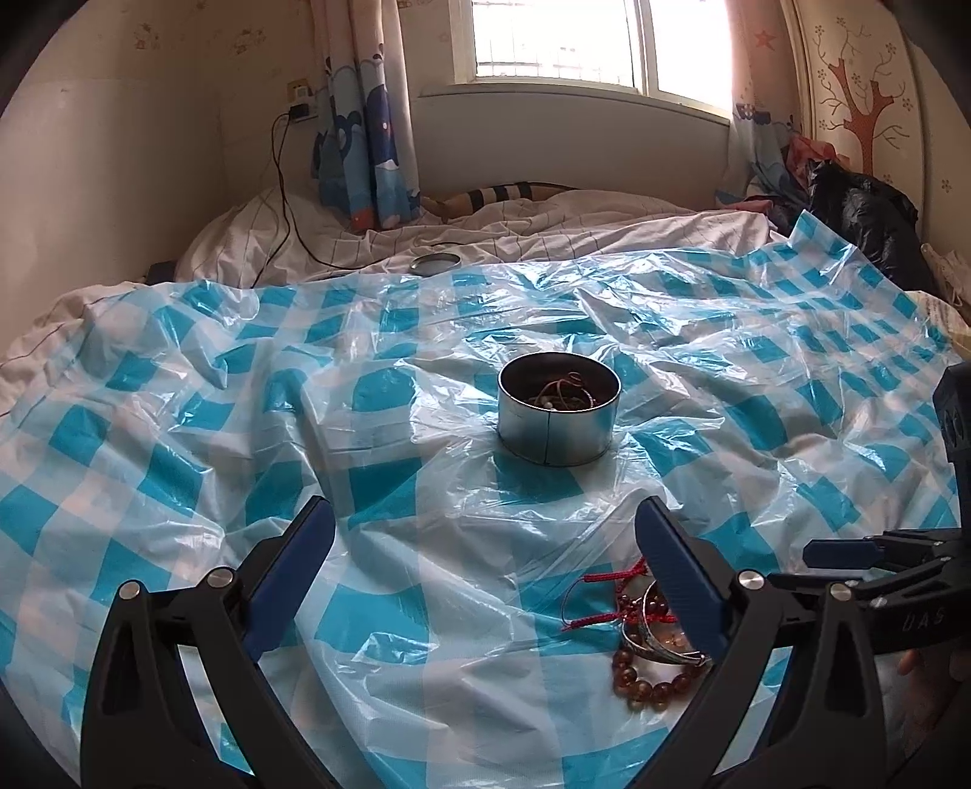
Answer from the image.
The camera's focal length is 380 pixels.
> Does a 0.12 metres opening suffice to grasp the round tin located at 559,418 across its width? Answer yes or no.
yes
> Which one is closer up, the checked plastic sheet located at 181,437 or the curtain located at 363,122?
the checked plastic sheet
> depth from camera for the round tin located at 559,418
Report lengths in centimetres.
25.7 centimetres
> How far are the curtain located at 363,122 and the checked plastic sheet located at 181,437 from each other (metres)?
0.802 metres
